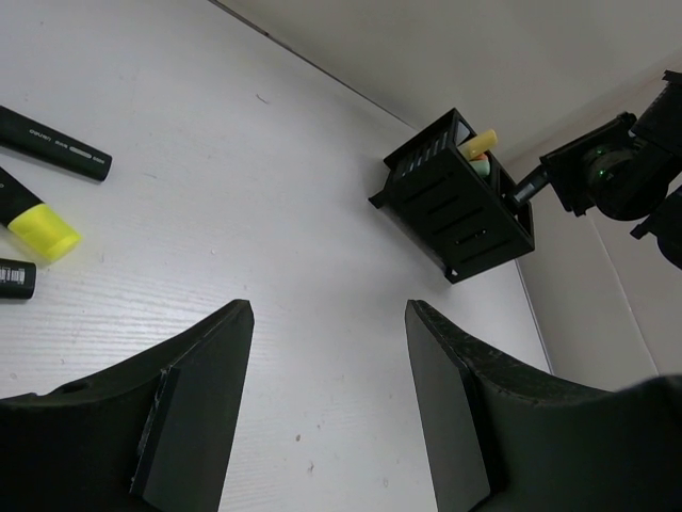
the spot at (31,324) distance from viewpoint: 9.9 inches
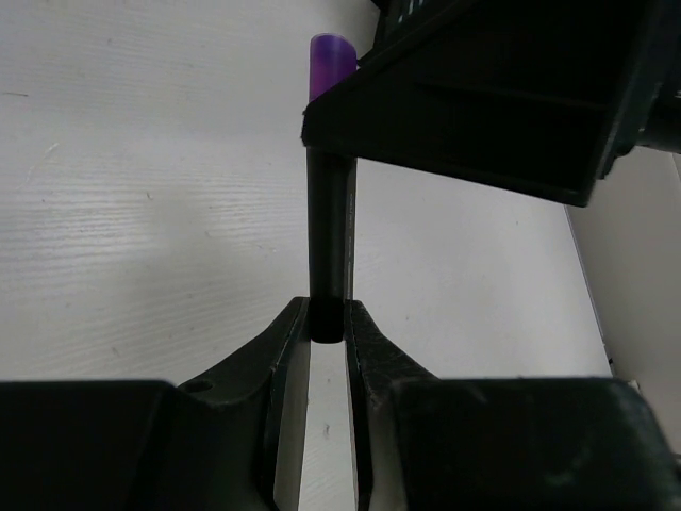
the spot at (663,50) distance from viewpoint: 4.6 inches
